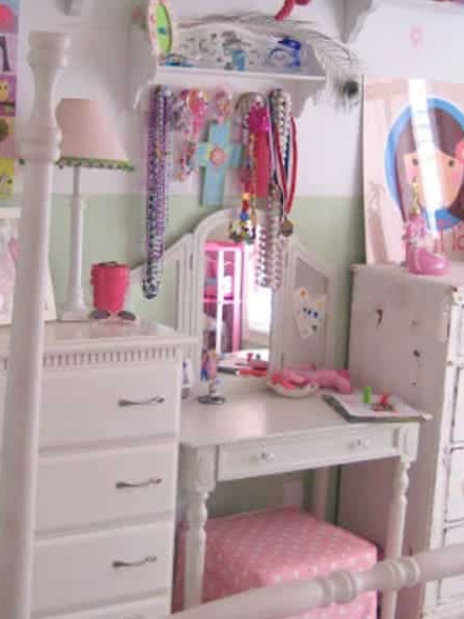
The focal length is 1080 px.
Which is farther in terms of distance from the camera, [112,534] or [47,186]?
[112,534]

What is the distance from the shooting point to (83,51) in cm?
288

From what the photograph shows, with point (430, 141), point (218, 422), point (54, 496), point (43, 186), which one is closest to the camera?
point (43, 186)

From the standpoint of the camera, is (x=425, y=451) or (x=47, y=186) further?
(x=425, y=451)

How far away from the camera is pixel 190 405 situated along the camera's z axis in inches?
123

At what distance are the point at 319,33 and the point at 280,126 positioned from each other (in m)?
0.33

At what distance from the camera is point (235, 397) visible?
3.25m

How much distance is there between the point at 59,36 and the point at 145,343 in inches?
46.1

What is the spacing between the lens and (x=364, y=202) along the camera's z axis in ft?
11.4

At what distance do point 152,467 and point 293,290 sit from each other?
94cm

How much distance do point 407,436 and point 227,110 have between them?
42.5 inches

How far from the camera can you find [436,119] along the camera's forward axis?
3.60 meters

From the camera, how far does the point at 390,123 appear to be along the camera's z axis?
349 cm

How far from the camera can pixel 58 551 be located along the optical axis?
253 centimetres

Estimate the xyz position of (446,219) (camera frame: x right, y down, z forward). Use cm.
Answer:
(72, -30, 367)

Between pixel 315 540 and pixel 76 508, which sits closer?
pixel 76 508

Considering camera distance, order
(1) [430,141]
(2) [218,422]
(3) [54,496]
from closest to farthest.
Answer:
(3) [54,496], (2) [218,422], (1) [430,141]

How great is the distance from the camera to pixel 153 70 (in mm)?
2875

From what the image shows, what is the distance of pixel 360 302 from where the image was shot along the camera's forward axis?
11.3 ft

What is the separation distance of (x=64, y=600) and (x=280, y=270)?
3.95 ft

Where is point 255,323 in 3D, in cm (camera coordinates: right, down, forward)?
(7, 4, 333)

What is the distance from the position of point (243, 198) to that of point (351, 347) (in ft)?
2.13

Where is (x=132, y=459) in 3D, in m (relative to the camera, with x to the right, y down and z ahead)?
(-0.24, 0.36, 2.61)
